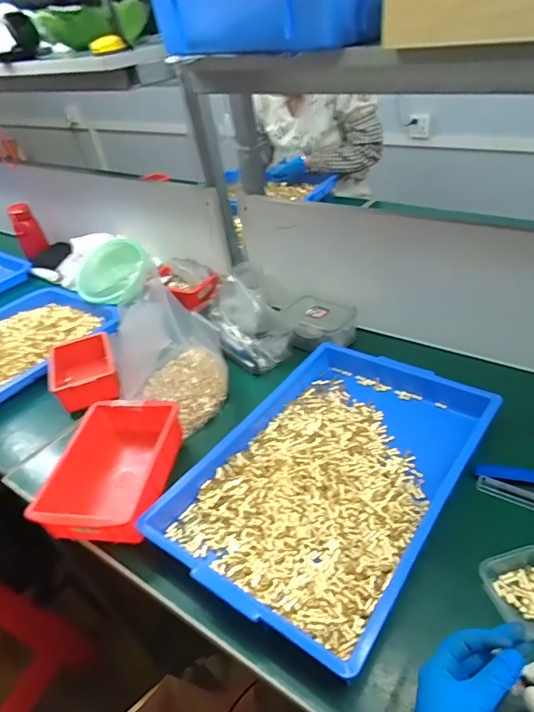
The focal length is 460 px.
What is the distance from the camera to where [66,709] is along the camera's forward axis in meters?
1.012

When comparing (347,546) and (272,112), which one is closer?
(347,546)

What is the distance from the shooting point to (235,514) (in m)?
0.548

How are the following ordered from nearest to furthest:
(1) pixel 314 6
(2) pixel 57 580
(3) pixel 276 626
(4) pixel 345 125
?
(3) pixel 276 626 < (1) pixel 314 6 < (2) pixel 57 580 < (4) pixel 345 125

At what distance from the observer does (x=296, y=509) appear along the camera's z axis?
0.548m

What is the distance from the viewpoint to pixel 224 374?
30.23 inches

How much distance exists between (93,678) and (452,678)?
42.38 inches

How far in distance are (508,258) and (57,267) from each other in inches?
39.90

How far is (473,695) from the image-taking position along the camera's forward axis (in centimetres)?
30.6

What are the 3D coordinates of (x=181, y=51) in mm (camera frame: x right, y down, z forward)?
(-108, -385, 627)

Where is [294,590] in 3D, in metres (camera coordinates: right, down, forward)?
(0.030, 0.249, 0.463)

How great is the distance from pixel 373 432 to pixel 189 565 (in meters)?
0.310

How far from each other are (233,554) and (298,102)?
4.676 ft

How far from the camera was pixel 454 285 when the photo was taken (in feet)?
2.784

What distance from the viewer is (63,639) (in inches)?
41.78

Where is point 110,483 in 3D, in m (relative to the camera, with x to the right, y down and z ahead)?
(-0.221, 0.182, 0.640)

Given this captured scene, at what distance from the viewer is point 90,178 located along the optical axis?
3.700ft

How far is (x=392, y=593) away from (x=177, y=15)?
700 millimetres

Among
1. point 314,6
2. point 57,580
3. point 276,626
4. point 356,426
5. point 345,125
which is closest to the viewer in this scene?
point 276,626

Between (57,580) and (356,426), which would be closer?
(356,426)

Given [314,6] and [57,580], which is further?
[57,580]

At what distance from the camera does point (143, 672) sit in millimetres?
1044

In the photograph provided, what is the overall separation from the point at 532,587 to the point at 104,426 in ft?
1.910
